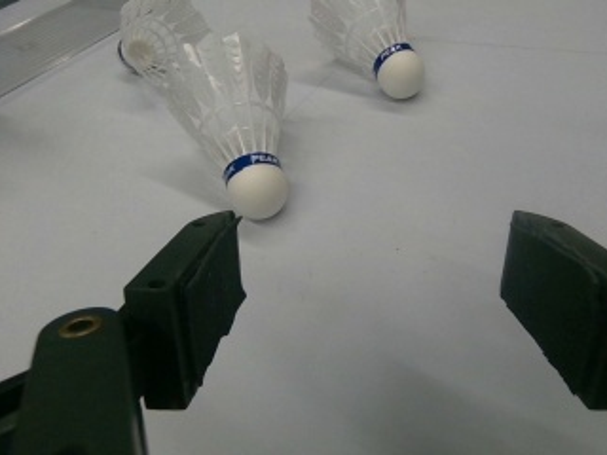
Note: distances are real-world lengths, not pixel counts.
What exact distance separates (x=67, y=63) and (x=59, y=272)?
25.8 centimetres

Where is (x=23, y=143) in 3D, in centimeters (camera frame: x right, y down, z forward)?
(-18.3, -5.6, 28.6)

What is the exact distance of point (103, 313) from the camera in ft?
0.235

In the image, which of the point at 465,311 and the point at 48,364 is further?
the point at 465,311

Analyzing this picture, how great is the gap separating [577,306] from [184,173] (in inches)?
7.71

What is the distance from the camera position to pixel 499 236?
6.06 inches

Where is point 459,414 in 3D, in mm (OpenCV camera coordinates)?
(45, 54, 116)

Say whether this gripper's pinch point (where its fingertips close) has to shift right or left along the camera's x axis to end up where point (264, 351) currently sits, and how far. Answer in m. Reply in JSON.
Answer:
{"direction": "left", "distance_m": 0.032}

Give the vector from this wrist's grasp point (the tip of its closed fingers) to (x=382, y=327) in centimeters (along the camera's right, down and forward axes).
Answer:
(0.9, 2.8, 2.8)

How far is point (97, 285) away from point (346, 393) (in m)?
0.118

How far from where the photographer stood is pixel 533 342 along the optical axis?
0.124m

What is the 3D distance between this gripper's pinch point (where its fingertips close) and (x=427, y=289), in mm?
46

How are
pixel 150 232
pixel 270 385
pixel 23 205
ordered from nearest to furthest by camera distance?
pixel 270 385 → pixel 150 232 → pixel 23 205

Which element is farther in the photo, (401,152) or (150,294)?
(401,152)

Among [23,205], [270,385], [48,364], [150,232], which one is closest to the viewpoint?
[48,364]

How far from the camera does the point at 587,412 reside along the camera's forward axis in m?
0.108

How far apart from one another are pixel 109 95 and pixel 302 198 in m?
0.201

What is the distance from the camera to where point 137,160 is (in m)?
0.243

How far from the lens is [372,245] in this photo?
164 mm

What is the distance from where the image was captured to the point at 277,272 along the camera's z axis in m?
0.166

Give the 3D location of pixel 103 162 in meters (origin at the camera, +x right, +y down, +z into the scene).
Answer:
(-0.116, -0.038, 0.250)

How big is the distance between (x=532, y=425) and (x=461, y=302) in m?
0.043

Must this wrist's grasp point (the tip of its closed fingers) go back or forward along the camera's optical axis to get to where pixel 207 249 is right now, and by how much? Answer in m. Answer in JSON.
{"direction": "back", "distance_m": 0.028}

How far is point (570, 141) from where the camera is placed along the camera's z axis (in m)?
0.182

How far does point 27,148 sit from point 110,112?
0.055 metres

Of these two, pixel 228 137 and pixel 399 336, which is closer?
pixel 399 336

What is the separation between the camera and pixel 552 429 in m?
0.108
